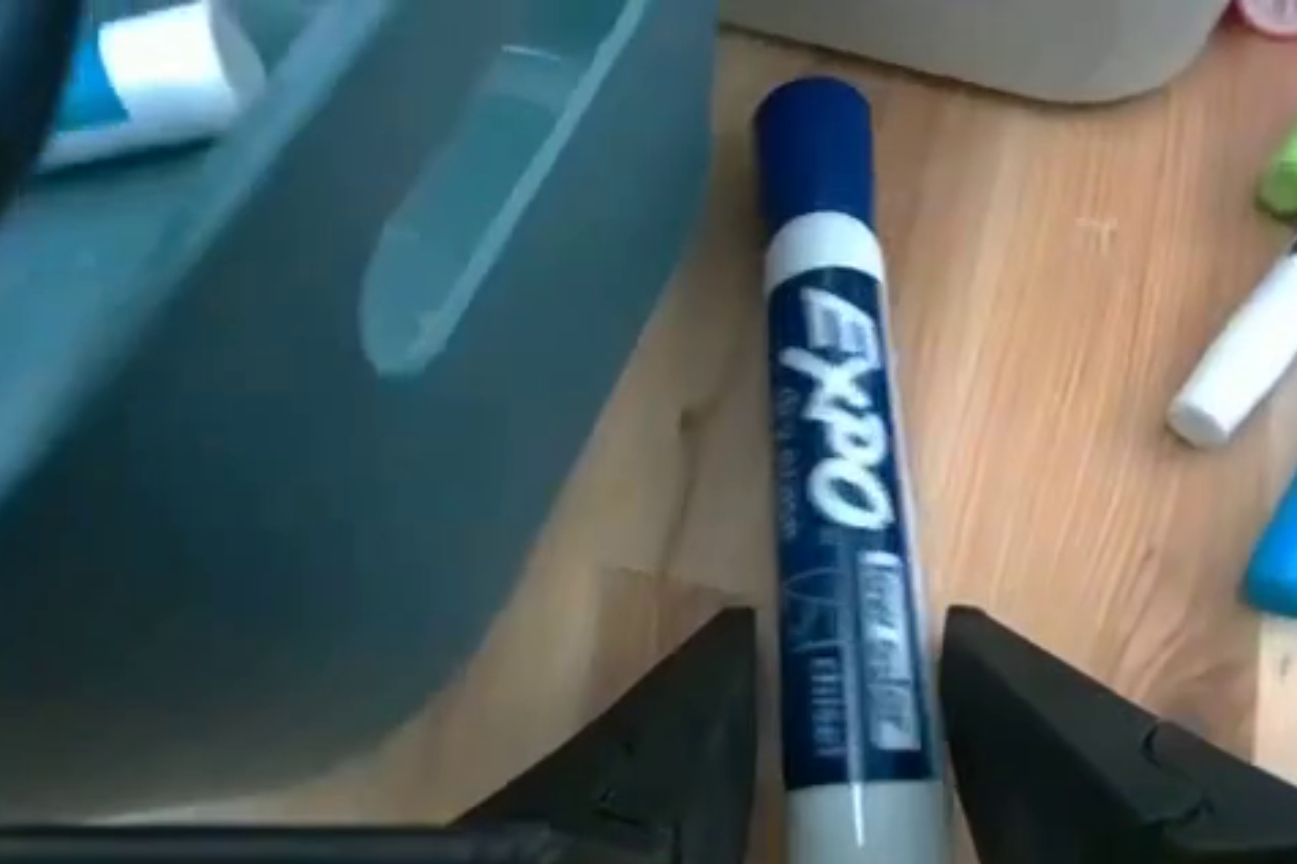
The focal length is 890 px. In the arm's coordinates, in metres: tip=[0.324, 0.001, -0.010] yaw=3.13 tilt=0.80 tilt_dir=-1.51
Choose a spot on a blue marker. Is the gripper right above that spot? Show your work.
Blue marker: at (826, 519)
Spot straight below the gripper: (856, 653)
Error right in the picture ≈ -0.002 m
Error up in the picture ≈ 0.012 m
Picture right, in the arm's axes = (cos(yaw), sin(yaw)) = (cos(3.13), sin(3.13)) = (-1.000, 0.012)
Picture up, in the arm's axes = (-sin(yaw), cos(yaw)) = (-0.012, -1.000)
Move = error right × picture right + error up × picture up = -0.002 × (-1.000, 0.012) + 0.012 × (-0.012, -1.000) = (0.002, -0.012) m
Goal = tip + move = (0.324, 0.001) + (0.002, -0.012) = (0.326, -0.011) m
Distance to move = √(0.002² + (-0.012)²) = 0.012 m
Lined up (within 0.02 m)? 0.012 < 0.02, so yes
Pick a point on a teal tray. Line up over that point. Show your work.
Teal tray: at (254, 355)
Spot straight below the gripper: (856, 653)
Error right in the picture ≈ -0.043 m
Error up in the picture ≈ 0.008 m
Picture right, in the arm's axes = (cos(yaw), sin(yaw)) = (cos(3.13), sin(3.13)) = (-1.000, 0.012)
Picture up, in the arm's axes = (-sin(yaw), cos(yaw)) = (-0.012, -1.000)
Move = error right × picture right + error up × picture up = -0.043 × (-1.000, 0.012) + 0.008 × (-0.012, -1.000) = (0.043, -0.009) m
Goal = tip + move = (0.324, 0.001) + (0.043, -0.009) = (0.367, -0.008) m
Distance to move = √(0.043² + (-0.009)²) = 0.044 m
Lined up before the move (within 0.02 m)? 0.044 ≥ 0.02, so no
